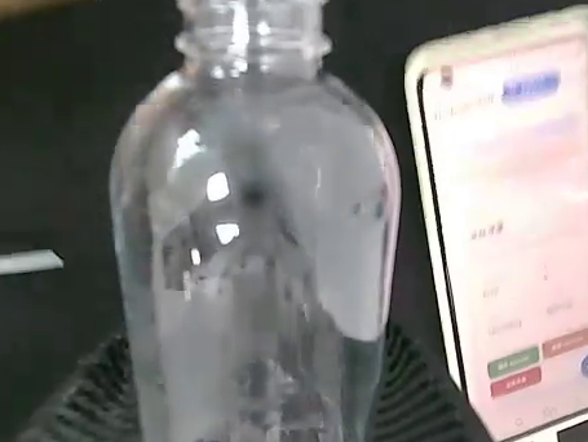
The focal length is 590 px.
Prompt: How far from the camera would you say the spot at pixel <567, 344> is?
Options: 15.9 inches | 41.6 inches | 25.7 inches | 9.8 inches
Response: 9.8 inches

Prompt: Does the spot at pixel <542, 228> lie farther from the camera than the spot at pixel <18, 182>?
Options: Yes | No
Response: Yes

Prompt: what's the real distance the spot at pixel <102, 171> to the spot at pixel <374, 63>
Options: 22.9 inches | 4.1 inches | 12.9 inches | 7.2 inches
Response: 4.1 inches

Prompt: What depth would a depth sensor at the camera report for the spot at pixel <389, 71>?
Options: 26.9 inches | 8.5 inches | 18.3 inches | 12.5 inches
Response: 8.5 inches

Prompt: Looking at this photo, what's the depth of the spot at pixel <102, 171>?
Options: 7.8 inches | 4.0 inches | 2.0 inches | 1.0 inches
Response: 7.8 inches

